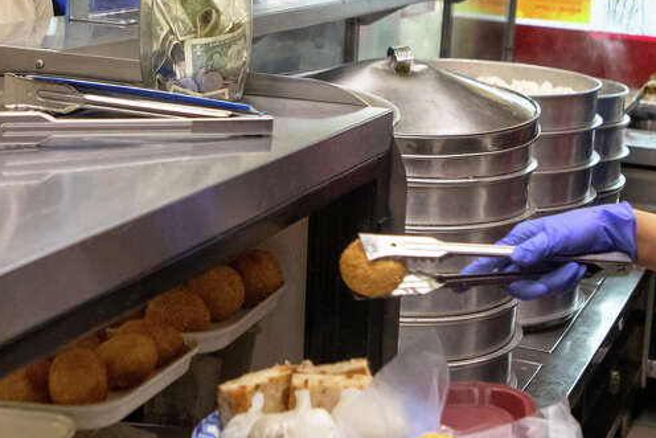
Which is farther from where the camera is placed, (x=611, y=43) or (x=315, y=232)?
(x=611, y=43)

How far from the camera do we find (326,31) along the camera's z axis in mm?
3033

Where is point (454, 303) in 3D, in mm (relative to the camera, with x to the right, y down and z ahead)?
(228, 152, 2381)

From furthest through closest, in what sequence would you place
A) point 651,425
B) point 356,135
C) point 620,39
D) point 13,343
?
1. point 620,39
2. point 651,425
3. point 356,135
4. point 13,343

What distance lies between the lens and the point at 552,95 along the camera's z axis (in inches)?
118

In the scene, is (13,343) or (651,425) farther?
(651,425)

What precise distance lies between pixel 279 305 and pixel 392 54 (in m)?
0.89

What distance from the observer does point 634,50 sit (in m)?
5.42

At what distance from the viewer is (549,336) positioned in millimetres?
3128

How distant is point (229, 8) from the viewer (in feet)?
5.47

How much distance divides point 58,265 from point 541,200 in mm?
2208

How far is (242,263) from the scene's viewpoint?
1.65m

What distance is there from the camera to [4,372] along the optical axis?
0.98 meters

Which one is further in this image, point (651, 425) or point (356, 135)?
point (651, 425)

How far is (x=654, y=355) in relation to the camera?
4.49 m

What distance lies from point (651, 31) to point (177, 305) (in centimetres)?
422

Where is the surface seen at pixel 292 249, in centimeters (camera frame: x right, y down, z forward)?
(-5, 4, 173)

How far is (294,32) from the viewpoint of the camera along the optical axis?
2876 mm

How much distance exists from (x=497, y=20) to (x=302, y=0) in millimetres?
2186

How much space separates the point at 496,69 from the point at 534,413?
1.75 m

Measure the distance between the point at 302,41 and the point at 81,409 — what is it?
1701mm

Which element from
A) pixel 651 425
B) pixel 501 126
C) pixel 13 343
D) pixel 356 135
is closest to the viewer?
pixel 13 343

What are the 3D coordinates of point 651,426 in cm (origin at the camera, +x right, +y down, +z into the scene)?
(112, 71, 456)
